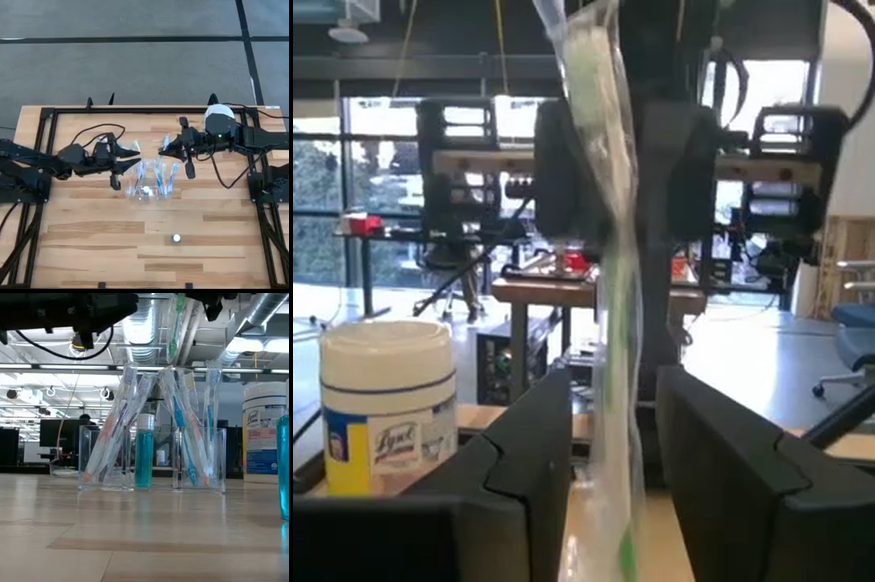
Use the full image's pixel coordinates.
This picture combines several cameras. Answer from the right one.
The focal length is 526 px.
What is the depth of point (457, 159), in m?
0.230
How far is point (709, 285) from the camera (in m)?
1.953
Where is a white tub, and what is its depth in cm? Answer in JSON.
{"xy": [387, 403], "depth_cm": 39.0}
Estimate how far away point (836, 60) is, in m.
4.097
